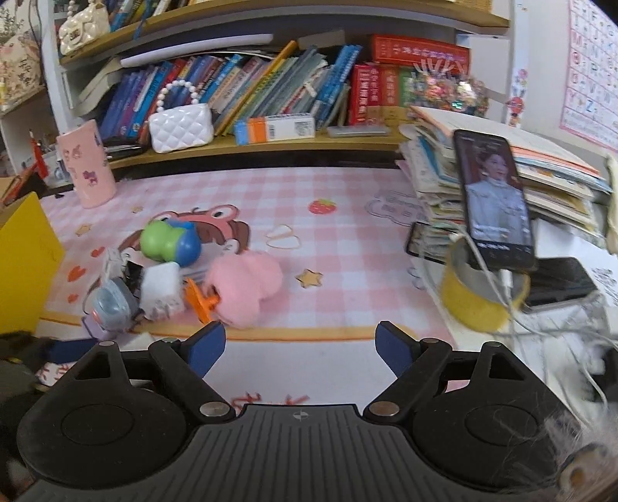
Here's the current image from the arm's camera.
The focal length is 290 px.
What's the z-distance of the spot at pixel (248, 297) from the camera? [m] Roughly 0.238 meters.
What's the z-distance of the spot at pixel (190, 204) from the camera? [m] Roughly 0.426 meters.
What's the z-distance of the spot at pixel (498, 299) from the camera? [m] Roughly 0.196 meters.
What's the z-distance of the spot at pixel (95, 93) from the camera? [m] Roughly 0.440 meters.
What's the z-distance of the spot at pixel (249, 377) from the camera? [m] Roughly 0.214 meters.
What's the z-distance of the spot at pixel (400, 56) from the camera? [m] Roughly 0.445 meters.
